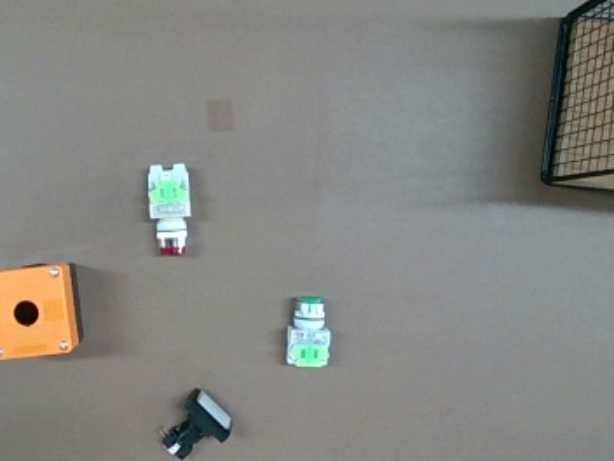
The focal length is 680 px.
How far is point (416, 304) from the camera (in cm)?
65.3
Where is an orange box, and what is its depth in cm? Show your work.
Pixel: (34, 318)
Opposite edges: (27, 268), (36, 354)
Apparent span = √((36 - 27)² + (354 - 268)²) = 86 px
True span ≈ 7.6 cm
Distance from the camera = focal length × true span / apparent span = 680 × 7.6 / 86 = 60.1 cm
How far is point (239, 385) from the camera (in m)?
0.658
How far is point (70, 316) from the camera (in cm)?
59.5
